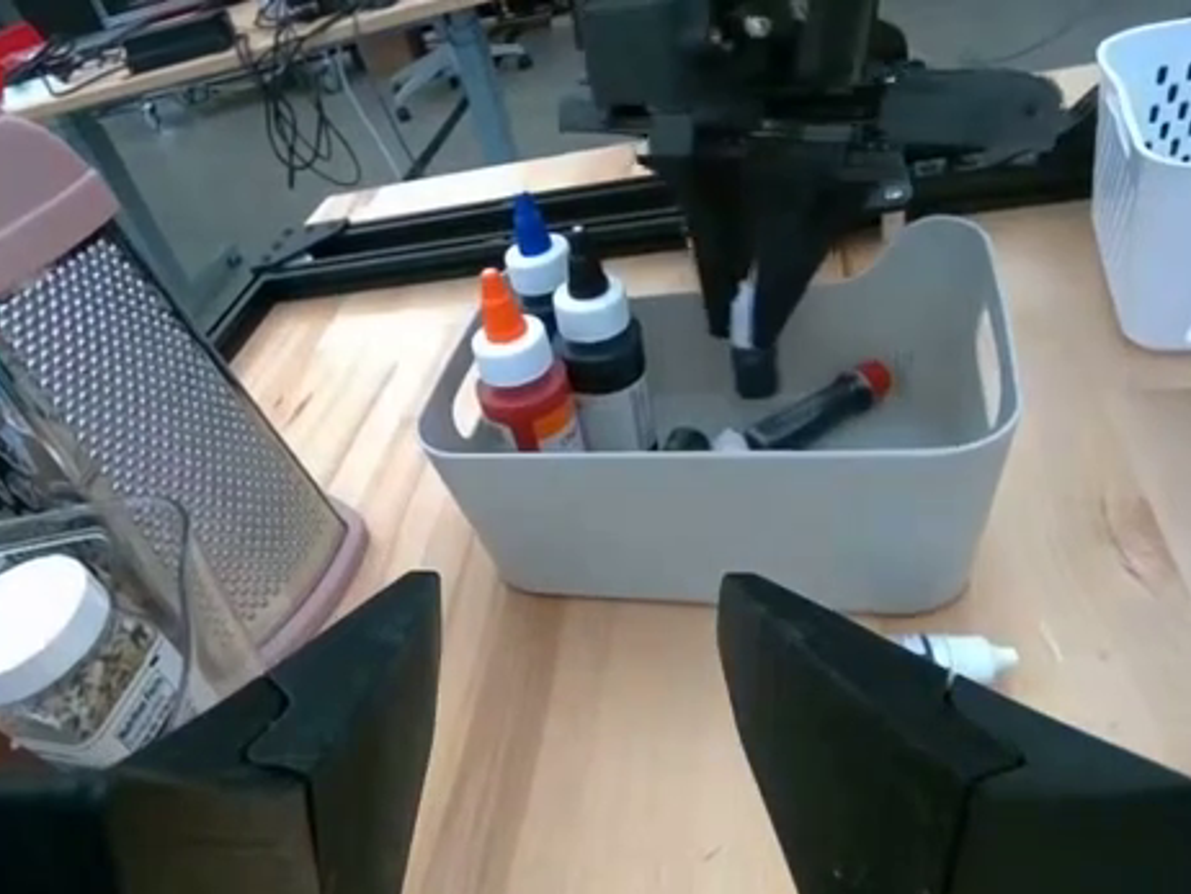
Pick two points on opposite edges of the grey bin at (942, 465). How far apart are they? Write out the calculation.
Actual size ≈ 17.8 cm
Edges: (467, 517), (1018, 394)
Apparent size = √((1018 − 467)² + (517 − 394)²) = 565 px
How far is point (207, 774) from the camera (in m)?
0.06
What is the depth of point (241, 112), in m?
3.54
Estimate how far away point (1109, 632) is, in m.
0.26
